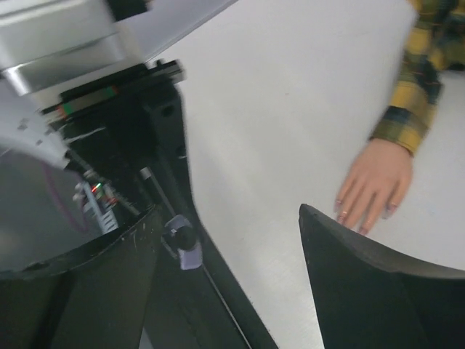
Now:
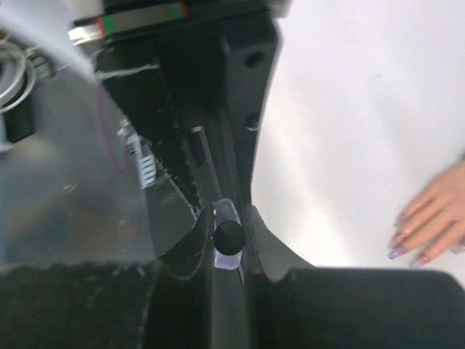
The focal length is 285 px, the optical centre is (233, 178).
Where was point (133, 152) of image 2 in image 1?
[93, 214]
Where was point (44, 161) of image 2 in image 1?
[3, 246]
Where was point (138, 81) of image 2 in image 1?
moved
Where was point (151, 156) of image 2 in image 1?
[111, 211]
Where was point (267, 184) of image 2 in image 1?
[221, 207]
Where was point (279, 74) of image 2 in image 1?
[208, 111]
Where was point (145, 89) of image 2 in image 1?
moved
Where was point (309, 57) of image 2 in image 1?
[229, 91]
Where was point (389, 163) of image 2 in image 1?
[316, 161]
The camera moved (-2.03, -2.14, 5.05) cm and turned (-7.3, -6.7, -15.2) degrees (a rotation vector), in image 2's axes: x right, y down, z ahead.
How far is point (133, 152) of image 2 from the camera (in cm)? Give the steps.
In image 1: (93, 214)
Lens distortion: small
With the camera's turn undone = (93, 214) rotated by (7.3, 6.7, 15.2) degrees = (132, 145)
Shift in y = 145 - 152 = -7 px, too small to triangulate
Estimated depth ≈ 52.5 cm
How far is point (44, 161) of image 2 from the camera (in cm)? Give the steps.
In image 1: (3, 246)
Lens distortion: small
With the camera's turn undone = (3, 246) rotated by (7.3, 6.7, 15.2) degrees = (51, 153)
Shift in y = 153 - 161 = -8 px, too small to triangulate
Estimated depth ≈ 56.8 cm
